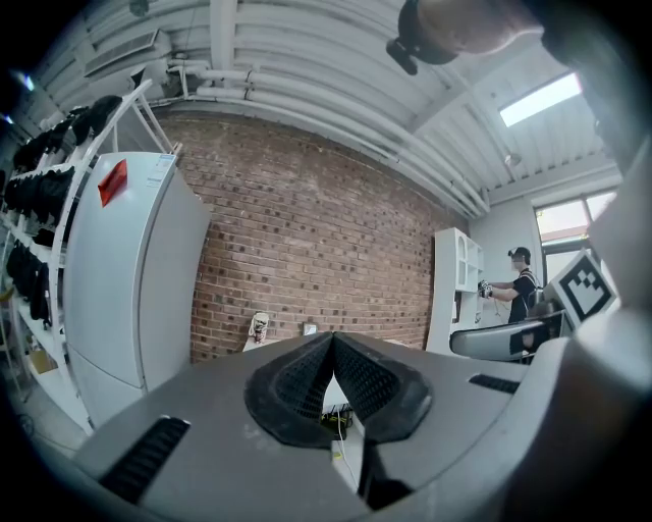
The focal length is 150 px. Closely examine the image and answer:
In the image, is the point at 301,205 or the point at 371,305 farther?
the point at 371,305

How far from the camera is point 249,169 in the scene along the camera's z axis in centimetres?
98.6

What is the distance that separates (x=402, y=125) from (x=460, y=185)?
3.546 feet

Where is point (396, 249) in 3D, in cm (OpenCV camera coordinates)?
(66.2, -9.2, 139.7)

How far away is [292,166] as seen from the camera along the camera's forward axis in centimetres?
111.2

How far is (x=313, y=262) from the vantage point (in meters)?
1.10

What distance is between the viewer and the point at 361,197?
4.302 ft

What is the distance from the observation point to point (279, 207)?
3.434ft

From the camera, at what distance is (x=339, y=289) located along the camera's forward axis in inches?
45.19

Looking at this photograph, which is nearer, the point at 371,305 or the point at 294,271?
the point at 294,271

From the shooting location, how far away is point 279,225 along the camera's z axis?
3.396 feet

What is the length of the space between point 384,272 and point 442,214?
4.647ft

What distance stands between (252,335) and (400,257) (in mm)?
1410

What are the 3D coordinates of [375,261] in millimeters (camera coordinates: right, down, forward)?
(411, 23, 1289)

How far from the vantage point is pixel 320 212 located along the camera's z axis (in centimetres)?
115.4

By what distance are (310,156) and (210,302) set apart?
1354 mm

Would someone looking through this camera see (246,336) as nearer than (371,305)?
Yes
